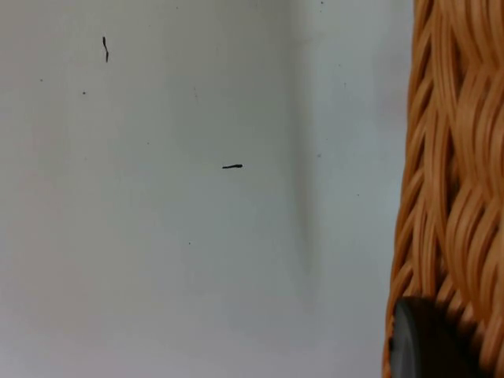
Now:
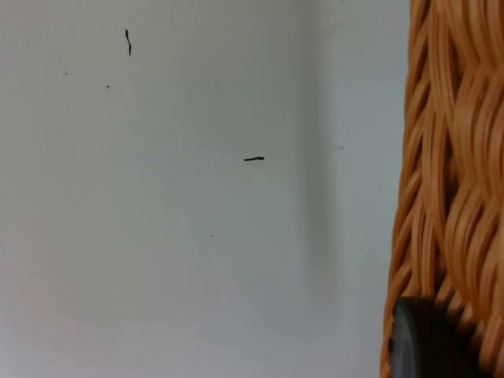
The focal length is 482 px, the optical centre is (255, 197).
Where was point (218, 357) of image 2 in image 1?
[196, 367]
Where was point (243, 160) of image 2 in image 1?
[222, 167]
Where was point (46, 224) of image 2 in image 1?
[20, 233]
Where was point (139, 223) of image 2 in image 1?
[116, 231]
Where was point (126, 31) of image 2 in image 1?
[103, 38]
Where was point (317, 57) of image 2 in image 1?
[297, 66]
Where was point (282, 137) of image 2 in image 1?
[261, 145]
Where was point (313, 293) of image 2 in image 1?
[292, 301]
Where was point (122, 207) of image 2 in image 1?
[98, 215]
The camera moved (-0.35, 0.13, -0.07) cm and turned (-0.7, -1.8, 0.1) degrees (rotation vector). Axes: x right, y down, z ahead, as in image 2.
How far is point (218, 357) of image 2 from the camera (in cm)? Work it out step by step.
In image 1: (196, 367)
Lens distortion: small
With the camera's turn undone = (196, 367) rotated by (0.7, 1.8, -0.1) degrees = (212, 360)
Shift in x = 212 - 218 = -6 px, too small to triangulate
Estimated depth ≈ 32.0 cm
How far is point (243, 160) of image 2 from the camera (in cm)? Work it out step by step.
In image 1: (222, 167)
Lens distortion: small
With the camera's turn undone = (222, 167) rotated by (0.7, 1.8, -0.1) degrees = (237, 161)
Shift in x = 237 - 243 = -6 px, too small to triangulate
Estimated depth ≈ 31.1 cm
